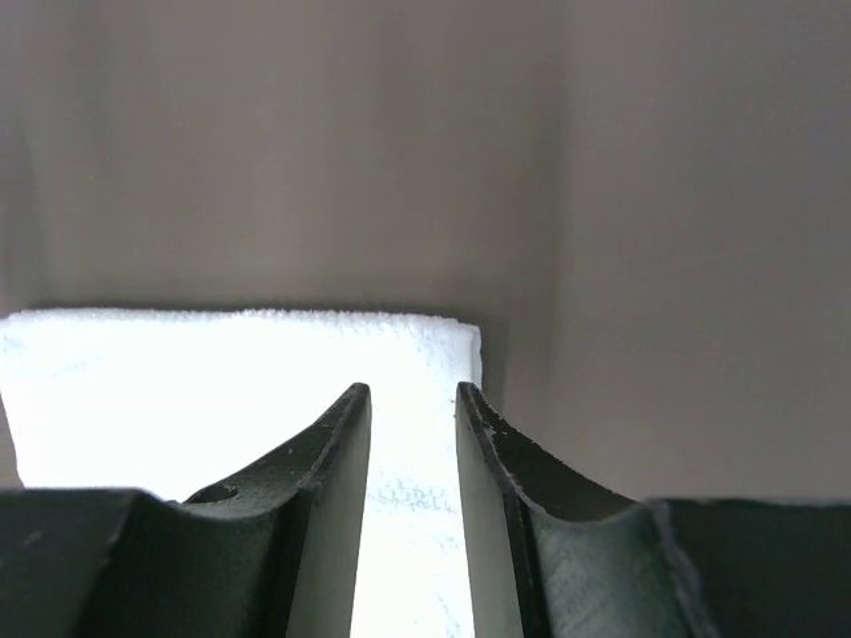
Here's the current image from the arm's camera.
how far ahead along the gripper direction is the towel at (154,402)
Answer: About 4.7 centimeters, forward only.
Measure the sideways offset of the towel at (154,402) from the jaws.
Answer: Maybe 12.2 centimeters to the left.
